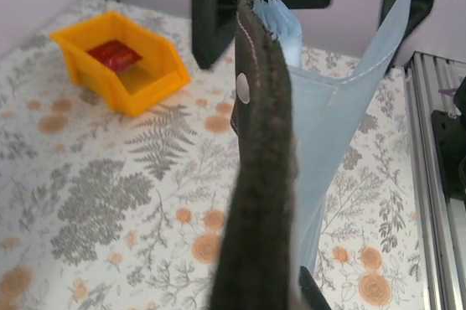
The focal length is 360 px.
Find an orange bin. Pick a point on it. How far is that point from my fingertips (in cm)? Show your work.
Where the fingertips would meet: pixel (279, 287), depth: about 9.5 cm
Orange bin: pixel (160, 71), depth: about 60.5 cm
Forward = object depth - fingertip depth = 60.5 - 9.5 = 51.0 cm
Right of the fingertips: about -18.9 cm
Down from the fingertips: about -17.6 cm
Total distance = sqrt(forward^2 + right^2 + down^2) = sqrt(51.0^2 + (-18.9)^2 + (-17.6)^2) = 57.2 cm
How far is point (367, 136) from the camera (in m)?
0.611
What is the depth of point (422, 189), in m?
0.550
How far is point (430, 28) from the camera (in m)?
0.780
